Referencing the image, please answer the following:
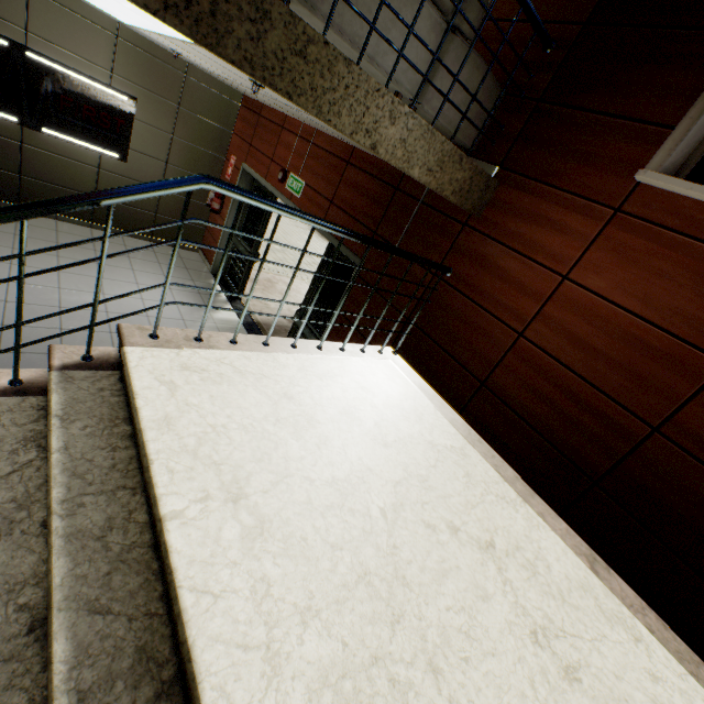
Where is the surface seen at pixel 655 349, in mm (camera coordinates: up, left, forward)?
(17, -1843, 2141)

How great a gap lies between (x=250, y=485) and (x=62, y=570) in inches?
25.9

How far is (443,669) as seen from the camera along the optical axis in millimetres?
1289

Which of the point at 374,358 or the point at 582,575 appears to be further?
the point at 374,358

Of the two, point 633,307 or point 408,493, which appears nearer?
point 408,493

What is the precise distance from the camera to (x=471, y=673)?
1.32 meters

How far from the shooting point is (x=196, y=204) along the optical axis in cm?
740

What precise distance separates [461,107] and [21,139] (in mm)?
6829

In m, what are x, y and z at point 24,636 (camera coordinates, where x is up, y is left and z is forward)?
(-0.92, 1.06, 1.14)

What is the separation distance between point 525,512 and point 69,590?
2401mm

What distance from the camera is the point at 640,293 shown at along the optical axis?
7.23 feet

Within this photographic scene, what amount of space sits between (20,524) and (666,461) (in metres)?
3.23

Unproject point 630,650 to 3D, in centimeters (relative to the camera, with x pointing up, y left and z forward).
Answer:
(-150, -140, 176)

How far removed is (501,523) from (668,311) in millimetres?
1613

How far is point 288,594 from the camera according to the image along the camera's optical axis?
1261 mm

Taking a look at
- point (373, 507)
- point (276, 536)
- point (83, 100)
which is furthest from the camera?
point (83, 100)

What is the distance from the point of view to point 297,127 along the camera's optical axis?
524 centimetres

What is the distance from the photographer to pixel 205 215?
7625 millimetres

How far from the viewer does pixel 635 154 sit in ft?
7.41

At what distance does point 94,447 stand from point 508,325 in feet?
9.08

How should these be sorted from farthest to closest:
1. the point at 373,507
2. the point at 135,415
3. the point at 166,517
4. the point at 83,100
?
the point at 83,100 > the point at 373,507 > the point at 135,415 > the point at 166,517

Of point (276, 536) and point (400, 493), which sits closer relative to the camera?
point (276, 536)

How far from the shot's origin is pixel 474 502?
7.15ft
